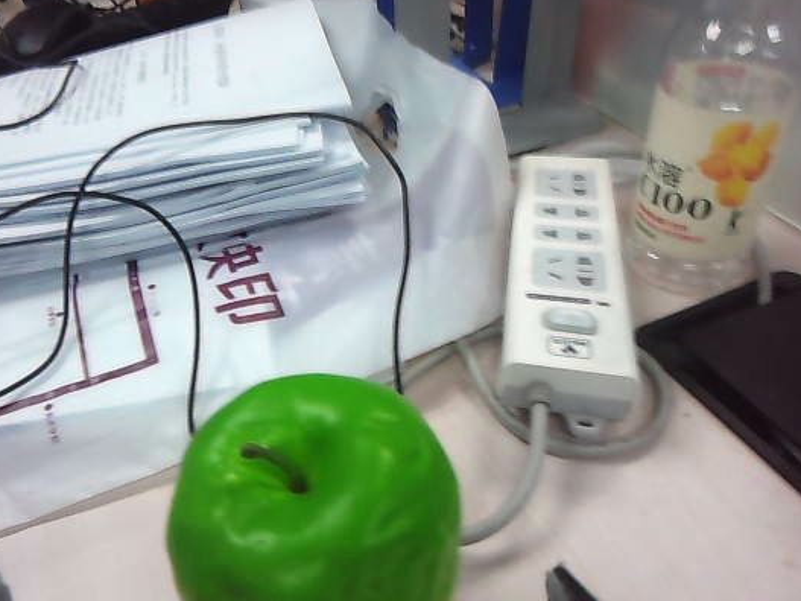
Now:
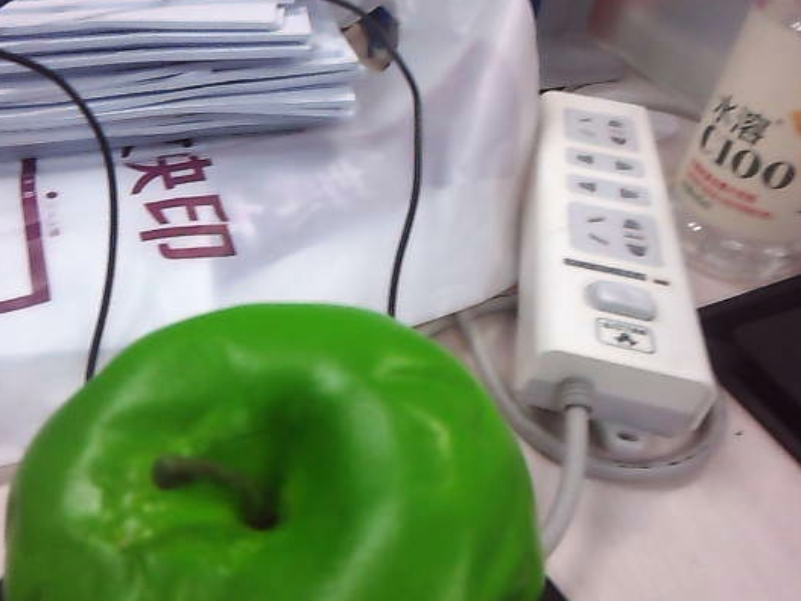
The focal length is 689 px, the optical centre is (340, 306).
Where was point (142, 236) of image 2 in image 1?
[216, 309]
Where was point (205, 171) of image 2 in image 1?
[258, 255]
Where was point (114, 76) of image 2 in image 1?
[186, 197]
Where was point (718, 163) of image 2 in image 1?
[654, 203]
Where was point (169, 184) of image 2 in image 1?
[233, 269]
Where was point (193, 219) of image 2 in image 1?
[252, 293]
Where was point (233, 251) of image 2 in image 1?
[282, 313]
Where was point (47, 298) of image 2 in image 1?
[157, 361]
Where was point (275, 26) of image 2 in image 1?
[297, 146]
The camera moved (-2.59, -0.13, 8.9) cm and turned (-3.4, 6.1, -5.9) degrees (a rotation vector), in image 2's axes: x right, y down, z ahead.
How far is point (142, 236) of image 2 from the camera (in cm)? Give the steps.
Match in image 1: (216, 309)
Lens distortion: small
Without the rotation = (216, 309) rotated by (3.4, -6.1, 5.9) degrees = (141, 251)
Shift in y = 251 - 236 = 15 px
Pixels from centre = 251 - 306 = -55 px
Depth = (focal length · move down - pixels from centre · move ahead) / shift = (689 · (-0.13) - (-55) · 8.9) / 15 = (-89.57 - (-489.5)) / 15 = 399.93 / 15 = 26.7 cm
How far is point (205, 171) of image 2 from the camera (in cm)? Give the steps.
Match in image 1: (258, 255)
Lens distortion: small
Without the rotation = (258, 255) rotated by (3.4, -6.1, 5.9) degrees = (190, 200)
Shift in y = 200 - 171 = 29 px
Pixels from centre = 200 - 306 = -106 px
Depth = (focal length · move down - pixels from centre · move ahead) / shift = (689 · (-0.13) - (-106) · 8.9) / 29 = (-89.57 - (-943.4)) / 29 = 853.83 / 29 = 29.4 cm
